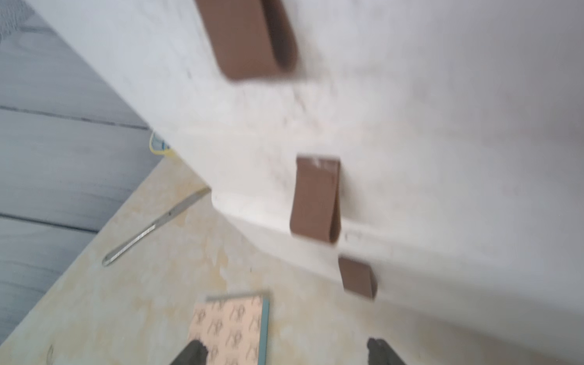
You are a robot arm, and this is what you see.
> Estimate depth: point [97, 318]. Use centimeters. Roughly is fine.
approximately 31 centimeters
> So how far away from us is point [354, 349] in this picture? Use centimeters. Roughly is fine.
approximately 18 centimeters
> Estimate how far from the lens point [173, 57] is. Use centimeters. Roughly is fine.
approximately 9 centimeters
> Tell me the distance from the viewpoint to point [278, 119]. Use centimeters. Roughly is fine.
approximately 9 centimeters
> Is point [195, 341] at less than 18 centimeters from the camera?
yep
> Give the 3D distance separating point [136, 182] and point [354, 349]. Use centimeters. Roughly is fine.
approximately 45 centimeters
